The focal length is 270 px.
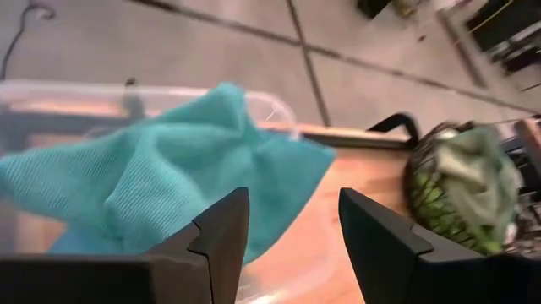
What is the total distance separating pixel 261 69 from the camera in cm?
183.5

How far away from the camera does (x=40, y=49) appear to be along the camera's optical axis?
3.832 ft

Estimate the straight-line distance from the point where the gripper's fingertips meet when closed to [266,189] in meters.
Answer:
0.15

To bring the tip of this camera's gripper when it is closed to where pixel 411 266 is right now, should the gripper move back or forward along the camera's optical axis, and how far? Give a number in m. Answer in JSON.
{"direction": "back", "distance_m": 0.048}

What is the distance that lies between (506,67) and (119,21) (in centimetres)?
589.7

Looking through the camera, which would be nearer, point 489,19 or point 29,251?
point 29,251

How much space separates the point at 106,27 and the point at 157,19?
0.29m

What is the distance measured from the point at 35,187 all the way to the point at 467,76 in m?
4.96

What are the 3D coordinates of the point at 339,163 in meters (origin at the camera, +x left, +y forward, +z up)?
(-0.130, 0.529, -0.018)

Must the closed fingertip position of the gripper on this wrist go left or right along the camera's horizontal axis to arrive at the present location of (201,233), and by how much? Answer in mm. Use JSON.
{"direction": "left", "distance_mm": 28}

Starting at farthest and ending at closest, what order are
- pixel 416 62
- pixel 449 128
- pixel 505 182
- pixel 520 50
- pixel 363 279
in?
pixel 520 50, pixel 416 62, pixel 449 128, pixel 505 182, pixel 363 279

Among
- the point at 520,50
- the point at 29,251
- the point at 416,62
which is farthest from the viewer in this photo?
the point at 520,50

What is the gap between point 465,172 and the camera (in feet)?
1.72

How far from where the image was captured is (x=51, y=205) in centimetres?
18.8

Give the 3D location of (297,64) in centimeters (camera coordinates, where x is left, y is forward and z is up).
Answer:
(-19.4, 206.2, 67.7)

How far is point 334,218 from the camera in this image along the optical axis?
1.528 ft

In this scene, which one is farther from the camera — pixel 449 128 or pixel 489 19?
pixel 489 19

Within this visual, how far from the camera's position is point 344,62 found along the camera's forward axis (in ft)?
7.94

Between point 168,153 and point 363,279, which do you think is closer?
point 363,279

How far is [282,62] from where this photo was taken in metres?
1.98

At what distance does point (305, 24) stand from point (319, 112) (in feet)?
3.03

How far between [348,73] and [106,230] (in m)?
2.44

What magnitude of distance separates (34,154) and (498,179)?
2.179 ft

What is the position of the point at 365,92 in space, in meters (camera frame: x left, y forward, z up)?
(-0.818, 2.391, 0.542)

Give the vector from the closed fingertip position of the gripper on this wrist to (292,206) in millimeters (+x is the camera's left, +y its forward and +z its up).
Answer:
(-9, 143, -29)

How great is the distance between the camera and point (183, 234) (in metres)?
0.07

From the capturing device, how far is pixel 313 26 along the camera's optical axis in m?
2.40
